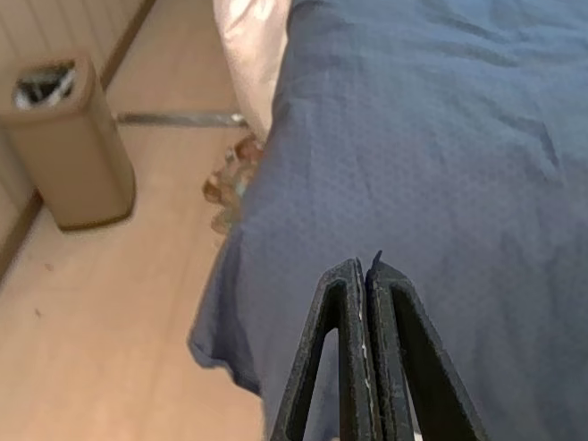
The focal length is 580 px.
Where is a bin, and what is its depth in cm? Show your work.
Location: (66, 139)
Edges: (34, 63), (98, 227)
Span in pixels = sqrt((98 - 34)^2 + (227 - 63)^2) = 176 px
Actual span ≈ 35.9 cm
Depth = focal length * actual span / span in pixels = 580 * 35.9 / 176 = 118.3 cm
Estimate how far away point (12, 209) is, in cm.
129.8
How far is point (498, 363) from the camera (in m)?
0.428
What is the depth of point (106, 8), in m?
1.656
